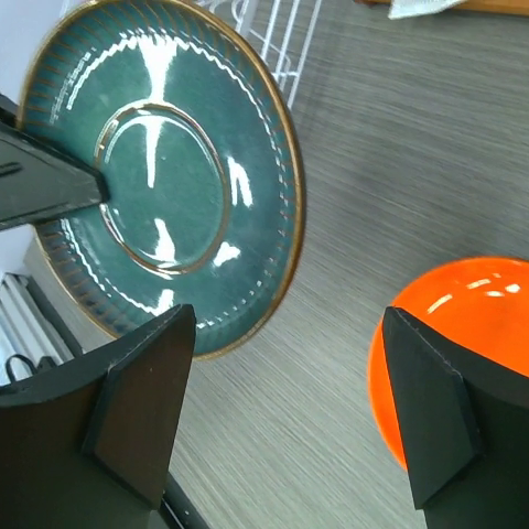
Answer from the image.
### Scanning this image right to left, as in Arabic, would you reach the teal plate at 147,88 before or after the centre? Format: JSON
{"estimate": "after"}

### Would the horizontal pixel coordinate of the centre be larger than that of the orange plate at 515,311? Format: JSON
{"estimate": "no"}

